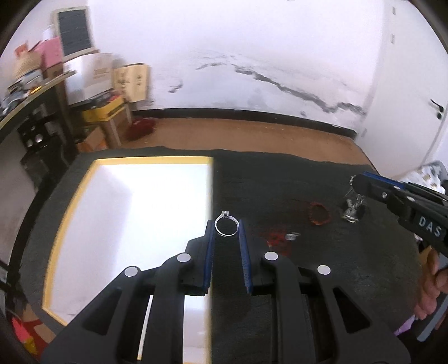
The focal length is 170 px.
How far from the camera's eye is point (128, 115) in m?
1.237

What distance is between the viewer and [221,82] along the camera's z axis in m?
1.307

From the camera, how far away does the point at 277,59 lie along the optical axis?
112.0cm

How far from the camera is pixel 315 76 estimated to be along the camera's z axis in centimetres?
118.9

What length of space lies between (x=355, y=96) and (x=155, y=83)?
1.983 meters

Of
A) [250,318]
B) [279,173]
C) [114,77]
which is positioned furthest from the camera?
[114,77]

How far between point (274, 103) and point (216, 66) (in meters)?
0.619

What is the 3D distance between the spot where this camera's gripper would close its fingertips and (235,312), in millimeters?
189

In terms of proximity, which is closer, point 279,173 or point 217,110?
point 279,173

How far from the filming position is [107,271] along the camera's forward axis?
227mm

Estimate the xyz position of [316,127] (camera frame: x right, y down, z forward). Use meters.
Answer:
(0.963, -0.568, 1.551)

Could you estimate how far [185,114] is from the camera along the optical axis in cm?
152.8

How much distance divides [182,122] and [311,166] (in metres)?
1.316

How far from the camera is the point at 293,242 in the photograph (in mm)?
300

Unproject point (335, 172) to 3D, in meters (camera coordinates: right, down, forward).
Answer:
(0.347, -0.029, 0.454)

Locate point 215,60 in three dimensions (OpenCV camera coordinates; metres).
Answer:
(-0.078, -1.008, 1.156)

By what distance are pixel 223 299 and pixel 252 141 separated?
1233mm

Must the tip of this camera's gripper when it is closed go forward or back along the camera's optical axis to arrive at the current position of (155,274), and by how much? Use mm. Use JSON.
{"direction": "back", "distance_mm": 65}

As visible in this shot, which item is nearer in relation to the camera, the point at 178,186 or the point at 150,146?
the point at 178,186

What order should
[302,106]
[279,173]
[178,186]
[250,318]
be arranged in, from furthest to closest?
[302,106] > [279,173] > [178,186] > [250,318]

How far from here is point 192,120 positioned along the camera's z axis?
1519 millimetres

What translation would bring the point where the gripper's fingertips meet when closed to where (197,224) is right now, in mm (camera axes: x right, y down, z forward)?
(-52, 46, 186)

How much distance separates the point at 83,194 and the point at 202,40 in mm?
1401

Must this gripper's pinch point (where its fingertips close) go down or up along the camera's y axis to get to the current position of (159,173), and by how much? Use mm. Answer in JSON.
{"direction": "up", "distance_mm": 51}

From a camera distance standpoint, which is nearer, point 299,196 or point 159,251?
point 159,251

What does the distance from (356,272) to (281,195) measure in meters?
0.257

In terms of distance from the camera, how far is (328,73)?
1134mm
